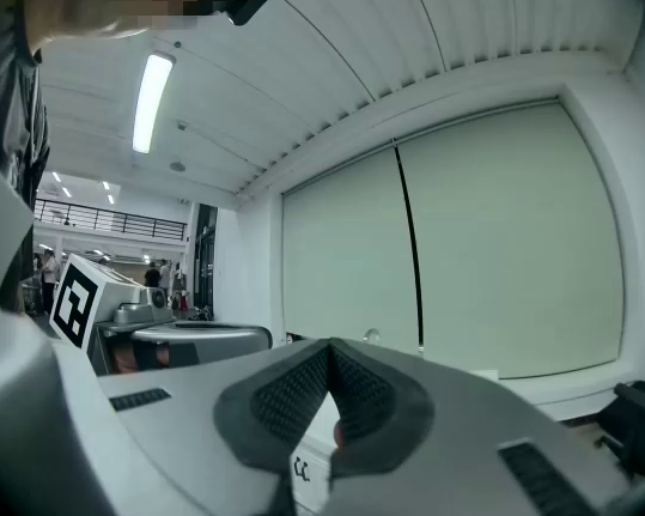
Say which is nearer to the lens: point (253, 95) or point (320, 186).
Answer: point (253, 95)
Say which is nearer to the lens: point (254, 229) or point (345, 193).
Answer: point (345, 193)
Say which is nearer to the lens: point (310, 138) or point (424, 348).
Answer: point (424, 348)
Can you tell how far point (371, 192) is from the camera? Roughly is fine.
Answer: roughly 6 feet
